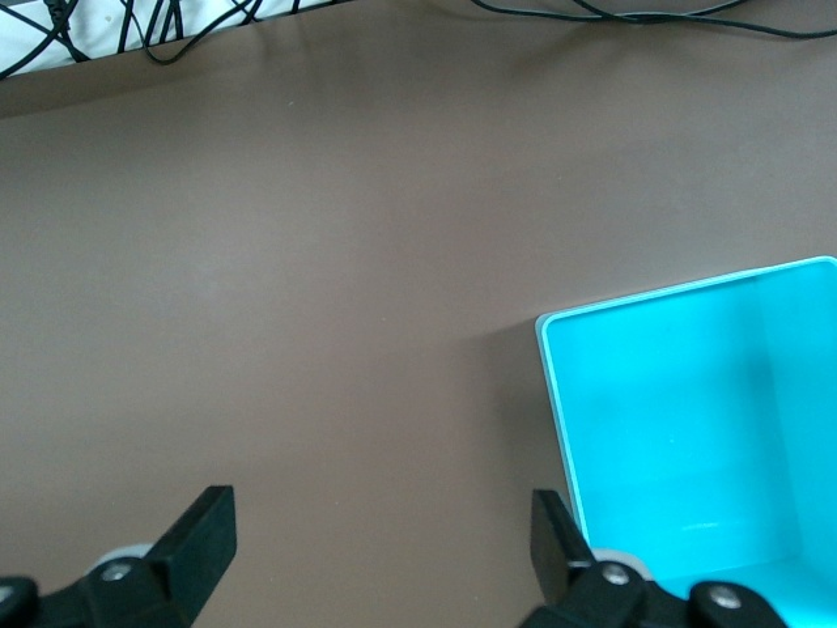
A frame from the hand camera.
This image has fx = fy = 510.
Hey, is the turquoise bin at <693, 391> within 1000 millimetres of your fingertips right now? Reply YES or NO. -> YES
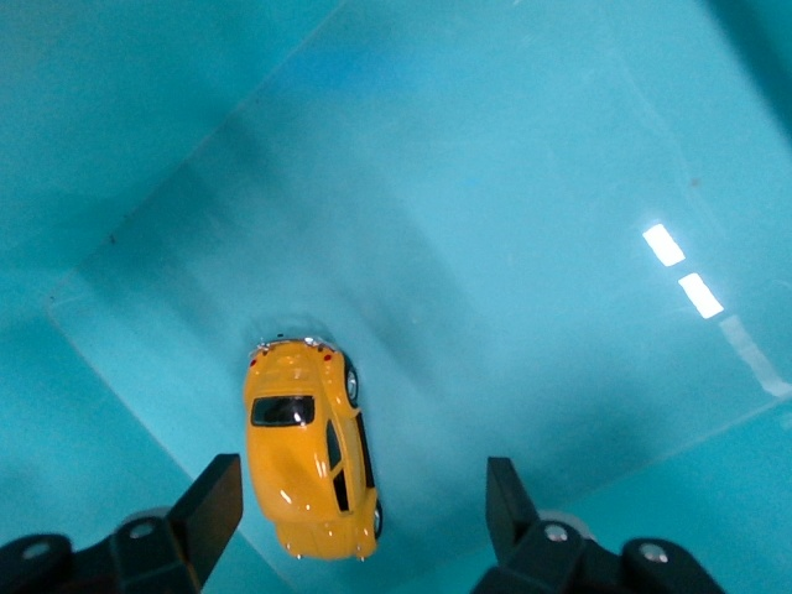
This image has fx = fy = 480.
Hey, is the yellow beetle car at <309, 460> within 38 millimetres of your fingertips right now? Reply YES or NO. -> YES
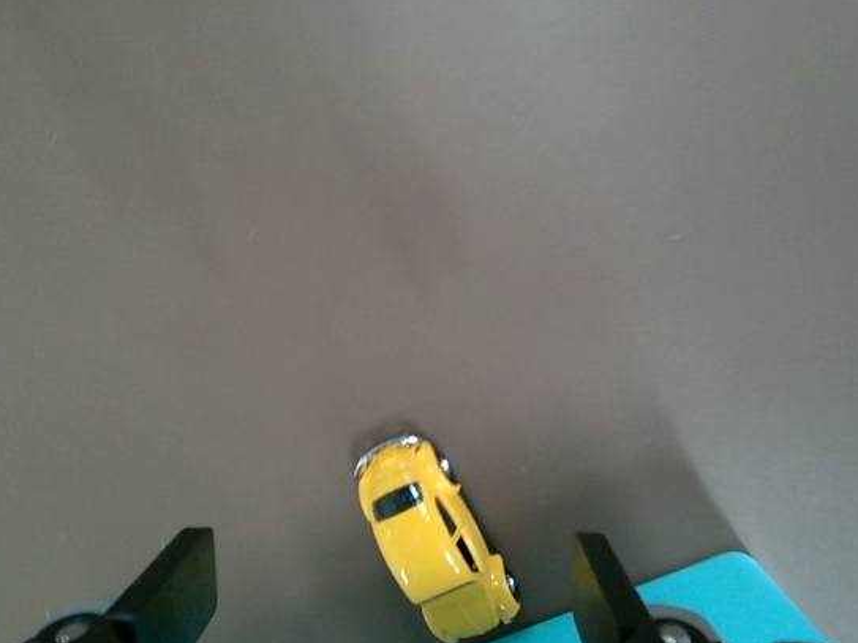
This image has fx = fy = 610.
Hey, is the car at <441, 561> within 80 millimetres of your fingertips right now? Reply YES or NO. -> NO
